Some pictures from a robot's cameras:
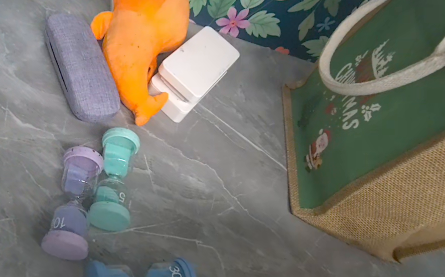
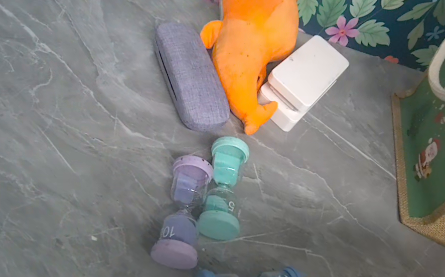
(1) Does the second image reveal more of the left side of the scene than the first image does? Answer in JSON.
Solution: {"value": "yes"}
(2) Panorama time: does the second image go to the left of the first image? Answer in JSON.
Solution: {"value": "yes"}
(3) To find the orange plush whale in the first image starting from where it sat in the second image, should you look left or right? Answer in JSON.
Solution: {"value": "left"}
